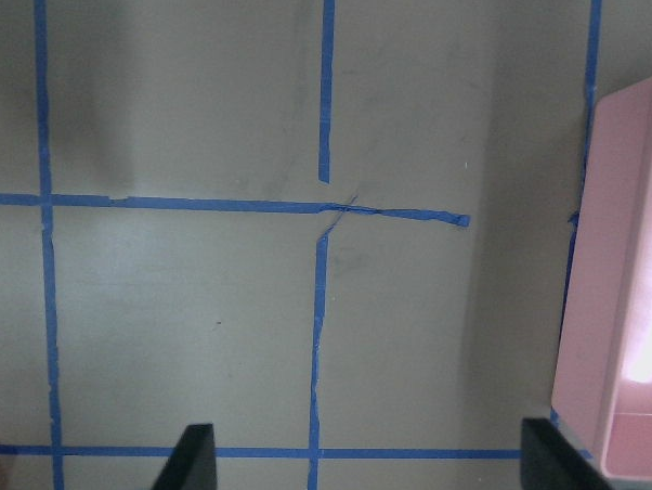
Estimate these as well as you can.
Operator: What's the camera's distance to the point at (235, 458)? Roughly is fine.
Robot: 19 inches
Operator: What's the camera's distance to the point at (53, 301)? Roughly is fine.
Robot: 18 inches
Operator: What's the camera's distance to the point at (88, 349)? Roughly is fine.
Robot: 18 inches
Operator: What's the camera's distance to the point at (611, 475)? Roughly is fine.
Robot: 15 inches
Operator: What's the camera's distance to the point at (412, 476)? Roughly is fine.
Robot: 19 inches
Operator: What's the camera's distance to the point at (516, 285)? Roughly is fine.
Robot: 19 inches
